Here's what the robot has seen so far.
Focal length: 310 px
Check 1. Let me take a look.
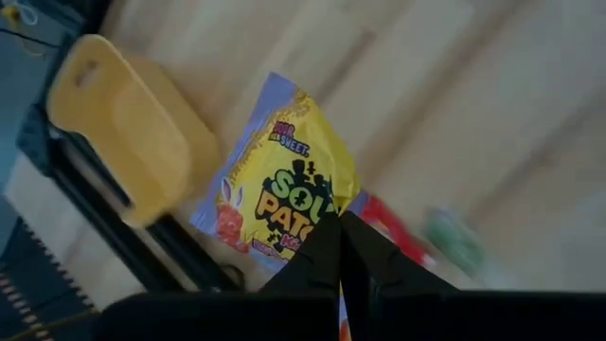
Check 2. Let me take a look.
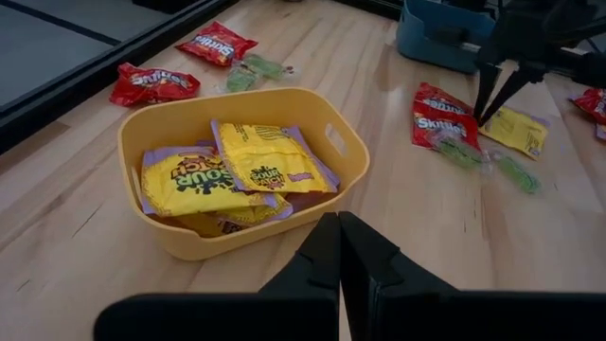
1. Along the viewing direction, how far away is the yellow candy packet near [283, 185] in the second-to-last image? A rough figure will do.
4 inches
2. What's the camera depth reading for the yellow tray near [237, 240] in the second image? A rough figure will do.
8 inches
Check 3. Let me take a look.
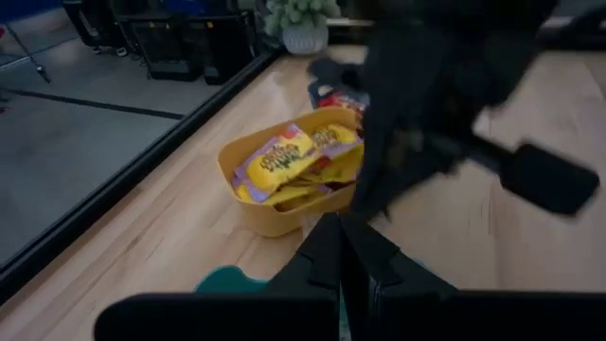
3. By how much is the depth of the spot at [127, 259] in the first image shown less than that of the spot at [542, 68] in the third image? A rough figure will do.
6 inches
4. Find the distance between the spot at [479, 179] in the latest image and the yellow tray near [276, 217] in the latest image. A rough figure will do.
8 inches
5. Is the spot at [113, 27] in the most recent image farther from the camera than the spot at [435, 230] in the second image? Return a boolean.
true
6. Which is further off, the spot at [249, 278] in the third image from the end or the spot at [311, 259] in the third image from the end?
the spot at [249, 278] in the third image from the end
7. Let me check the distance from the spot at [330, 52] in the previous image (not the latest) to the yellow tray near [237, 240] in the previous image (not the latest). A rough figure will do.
13 inches
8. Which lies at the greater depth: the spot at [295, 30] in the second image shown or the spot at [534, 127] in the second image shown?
the spot at [295, 30] in the second image shown
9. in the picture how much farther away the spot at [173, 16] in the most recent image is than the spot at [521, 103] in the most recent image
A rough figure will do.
77 inches
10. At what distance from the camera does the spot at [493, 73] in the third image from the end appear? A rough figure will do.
8 inches
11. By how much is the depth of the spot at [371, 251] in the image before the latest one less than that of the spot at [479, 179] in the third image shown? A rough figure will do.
10 inches
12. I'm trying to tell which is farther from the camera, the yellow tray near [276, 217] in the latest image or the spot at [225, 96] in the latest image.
the spot at [225, 96] in the latest image
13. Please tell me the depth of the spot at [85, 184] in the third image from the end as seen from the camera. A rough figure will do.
14 inches
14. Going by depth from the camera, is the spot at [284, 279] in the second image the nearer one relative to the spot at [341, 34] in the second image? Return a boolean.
true
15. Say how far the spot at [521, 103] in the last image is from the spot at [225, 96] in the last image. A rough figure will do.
17 inches
